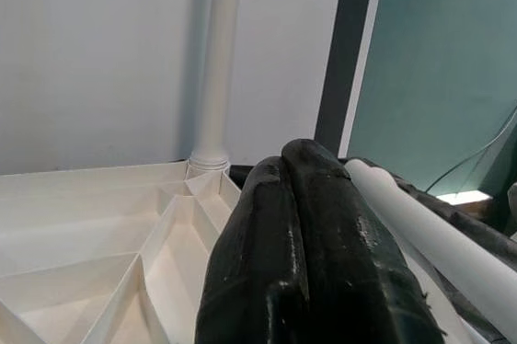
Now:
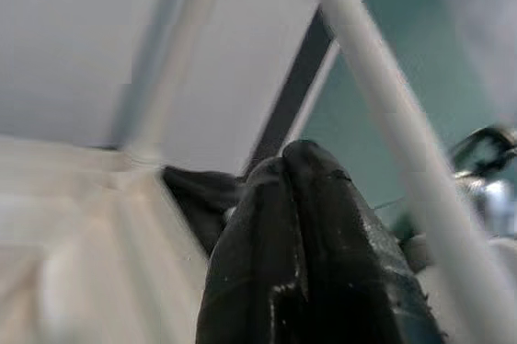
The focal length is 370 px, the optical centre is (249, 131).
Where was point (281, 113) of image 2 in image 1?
[333, 89]
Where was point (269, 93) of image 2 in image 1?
[316, 72]
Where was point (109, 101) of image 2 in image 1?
[169, 117]
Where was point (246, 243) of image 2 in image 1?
on the gripper
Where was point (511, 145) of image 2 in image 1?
out of view
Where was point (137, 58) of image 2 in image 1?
[183, 71]
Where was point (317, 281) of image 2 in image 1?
on the gripper
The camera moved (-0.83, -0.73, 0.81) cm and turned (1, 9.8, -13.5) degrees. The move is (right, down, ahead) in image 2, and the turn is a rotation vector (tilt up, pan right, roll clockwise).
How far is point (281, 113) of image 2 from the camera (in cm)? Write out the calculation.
Match in image 1: (333, 89)
Lens distortion: small
Without the rotation = (333, 89) rotated by (-1, -9.8, 13.5) degrees = (275, 109)
Disparity in x = 275 - 281 = -6 px, too small to triangulate
Depth by eye ~ 62.8 cm
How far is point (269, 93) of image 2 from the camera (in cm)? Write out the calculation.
Match in image 1: (316, 72)
Lens distortion: small
Without the rotation = (316, 72) rotated by (-1, -9.8, 13.5) degrees = (263, 89)
Disparity in x = 263 - 269 = -6 px, too small to triangulate
Depth by eye ~ 59.8 cm
